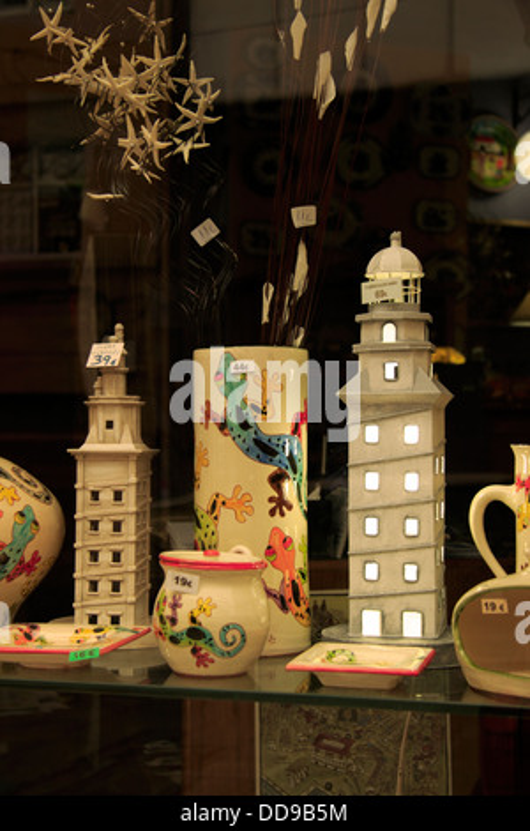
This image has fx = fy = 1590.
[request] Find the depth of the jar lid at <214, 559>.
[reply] Roughly 1.34 m from the viewpoint.
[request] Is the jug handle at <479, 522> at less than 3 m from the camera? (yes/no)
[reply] yes
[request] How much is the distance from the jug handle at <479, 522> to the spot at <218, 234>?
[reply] Around 0.44 m.
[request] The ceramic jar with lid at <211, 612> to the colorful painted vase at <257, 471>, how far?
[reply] 0.16 m or so.
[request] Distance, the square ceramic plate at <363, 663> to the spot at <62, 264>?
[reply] approx 0.61 m
